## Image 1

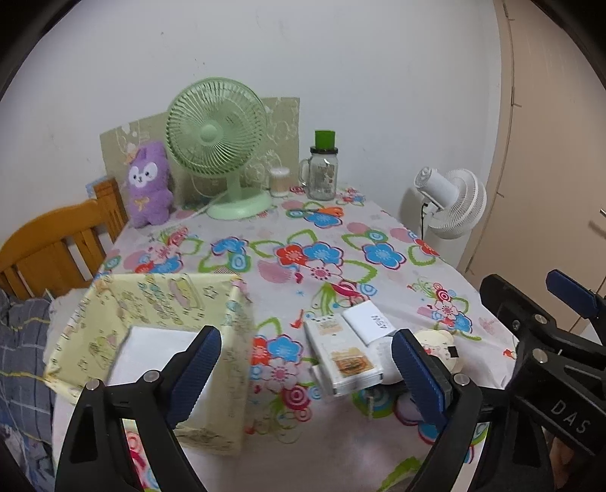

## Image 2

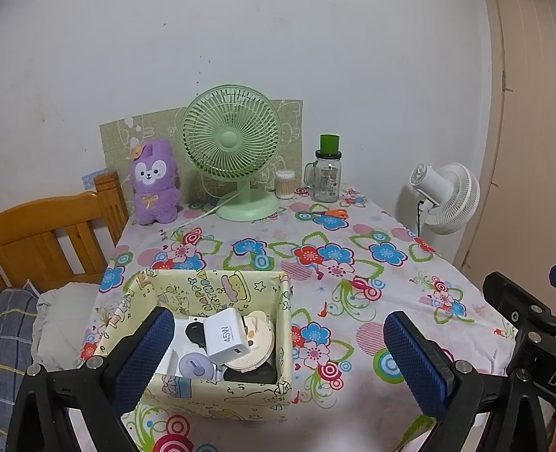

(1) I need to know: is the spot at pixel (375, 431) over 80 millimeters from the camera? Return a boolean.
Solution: true
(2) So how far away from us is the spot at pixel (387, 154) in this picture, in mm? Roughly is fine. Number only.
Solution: 853
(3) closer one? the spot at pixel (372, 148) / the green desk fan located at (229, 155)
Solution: green desk fan located at (229, 155)
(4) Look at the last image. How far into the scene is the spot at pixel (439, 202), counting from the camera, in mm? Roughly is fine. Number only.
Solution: 790
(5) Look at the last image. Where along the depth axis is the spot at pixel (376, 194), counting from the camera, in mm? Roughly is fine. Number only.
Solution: 923
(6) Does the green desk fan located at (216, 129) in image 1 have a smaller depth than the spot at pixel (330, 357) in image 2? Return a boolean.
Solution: false
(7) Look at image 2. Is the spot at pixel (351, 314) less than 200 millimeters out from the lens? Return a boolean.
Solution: false
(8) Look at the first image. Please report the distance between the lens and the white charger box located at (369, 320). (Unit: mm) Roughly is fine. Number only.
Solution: 262
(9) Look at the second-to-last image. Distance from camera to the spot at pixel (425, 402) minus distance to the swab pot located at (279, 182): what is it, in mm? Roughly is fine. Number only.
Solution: -537
